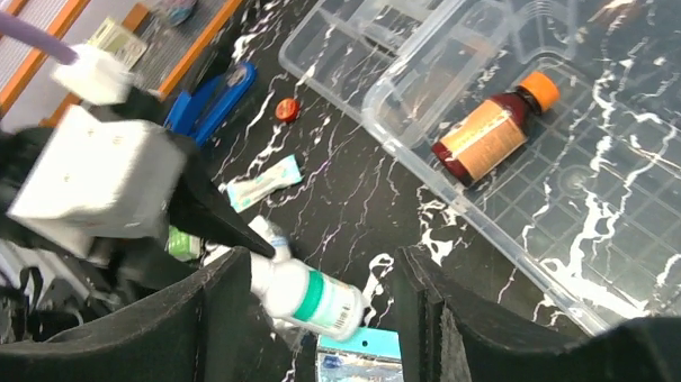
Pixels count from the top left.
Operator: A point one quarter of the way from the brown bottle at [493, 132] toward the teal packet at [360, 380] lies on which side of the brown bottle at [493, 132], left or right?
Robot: left
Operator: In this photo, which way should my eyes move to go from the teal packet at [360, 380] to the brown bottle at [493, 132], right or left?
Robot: right
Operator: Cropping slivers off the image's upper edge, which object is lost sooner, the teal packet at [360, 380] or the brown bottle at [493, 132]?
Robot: the brown bottle
